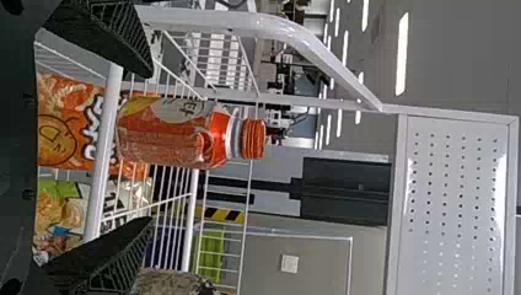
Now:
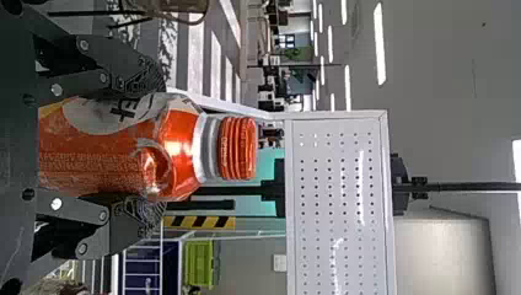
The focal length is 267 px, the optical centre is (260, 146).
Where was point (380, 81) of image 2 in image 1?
[397, 91]
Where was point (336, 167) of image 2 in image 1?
[454, 173]
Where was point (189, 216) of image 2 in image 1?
[200, 207]
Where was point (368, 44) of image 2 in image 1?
[387, 53]
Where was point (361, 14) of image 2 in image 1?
[385, 22]
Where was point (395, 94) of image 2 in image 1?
[412, 106]
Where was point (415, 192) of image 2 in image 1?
hidden
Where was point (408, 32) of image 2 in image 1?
[435, 45]
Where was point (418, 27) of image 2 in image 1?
[447, 41]
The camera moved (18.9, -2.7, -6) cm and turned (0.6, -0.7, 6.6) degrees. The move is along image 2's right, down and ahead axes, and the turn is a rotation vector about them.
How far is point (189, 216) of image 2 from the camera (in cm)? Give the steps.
Match in image 1: (200, 207)
Lens distortion: small
Without the rotation = (200, 207) rotated by (-0.6, 0.7, -6.6) degrees = (211, 216)
Shift in x = 211 - 189 = 22 px
Pixels from centre = 211 - 260 = -49 px
Depth = (focal length * move right - pixels from centre * move ahead) / shift = (267 * 18.9 - (-49) * (-6)) / 22 = (5046.3 - 294) / 22 = 4752.3 / 22 = 216.0 cm
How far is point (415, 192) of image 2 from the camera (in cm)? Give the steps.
Match in image 1: hidden, so can't triangulate
Depth: about 132.0 cm
